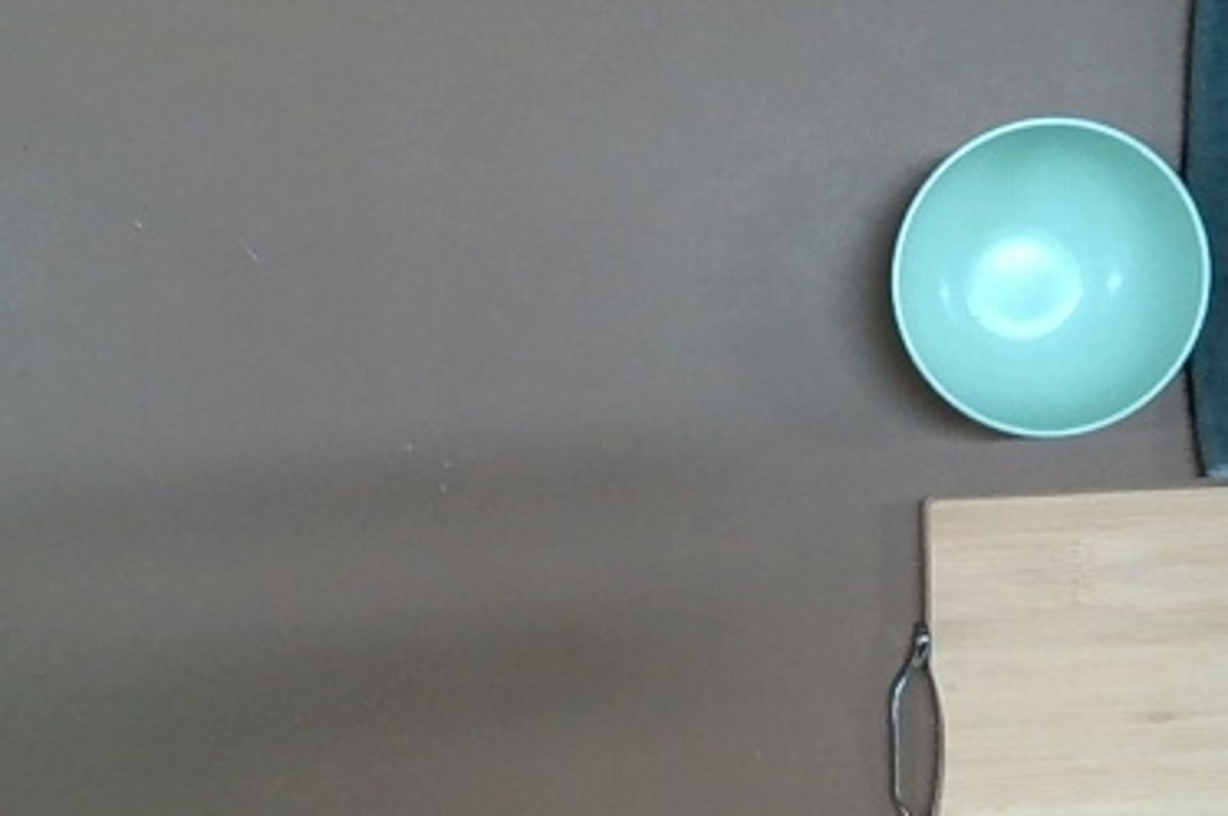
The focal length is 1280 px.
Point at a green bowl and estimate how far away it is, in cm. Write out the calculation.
Pixel: (1051, 255)
Opposite edges: (893, 278), (1209, 278)
Size in pixels = 1209 − 893 = 316 px
Physical size ≈ 13.3 cm
Depth = focal length × physical size ÷ size in pixels = 1280 × 13.3 ÷ 316 = 53.9 cm
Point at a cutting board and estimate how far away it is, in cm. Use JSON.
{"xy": [1196, 745], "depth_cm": 59.4}
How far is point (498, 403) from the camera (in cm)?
59.7
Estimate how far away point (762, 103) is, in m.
0.580
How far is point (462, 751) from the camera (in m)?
0.614
